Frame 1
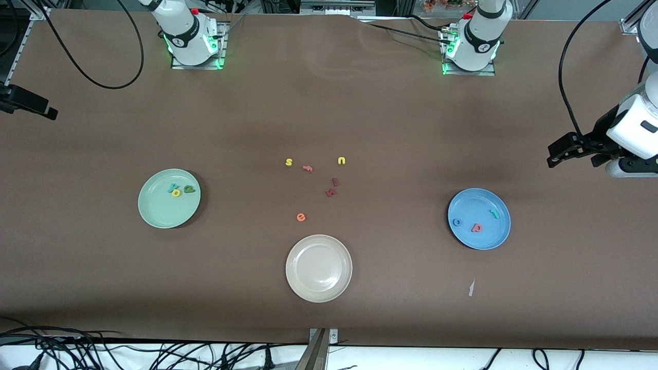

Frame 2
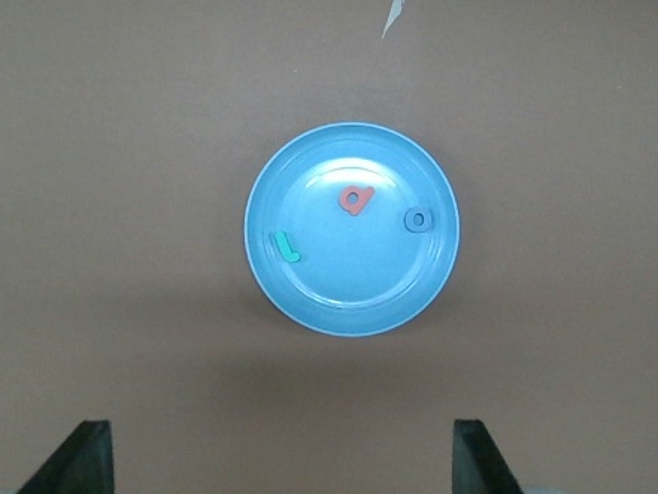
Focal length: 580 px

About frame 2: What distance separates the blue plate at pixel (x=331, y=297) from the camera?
55.7 cm.
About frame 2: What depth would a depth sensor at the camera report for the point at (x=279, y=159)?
53.1 cm.
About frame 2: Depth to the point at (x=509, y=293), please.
56.8 cm.
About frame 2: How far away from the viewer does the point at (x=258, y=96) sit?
54.4 cm.
